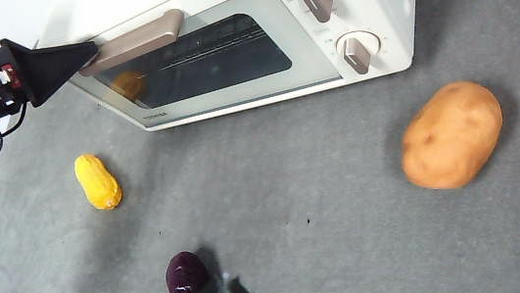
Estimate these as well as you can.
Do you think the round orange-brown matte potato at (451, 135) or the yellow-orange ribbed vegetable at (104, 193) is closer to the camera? Going with the round orange-brown matte potato.
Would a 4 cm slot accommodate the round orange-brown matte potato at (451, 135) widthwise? no
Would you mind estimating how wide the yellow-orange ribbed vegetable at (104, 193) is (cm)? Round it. roughly 4 cm
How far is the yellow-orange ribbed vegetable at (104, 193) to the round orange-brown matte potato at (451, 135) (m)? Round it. About 0.45 m apart.
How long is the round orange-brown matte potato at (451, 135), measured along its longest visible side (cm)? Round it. I'd say 9 cm.
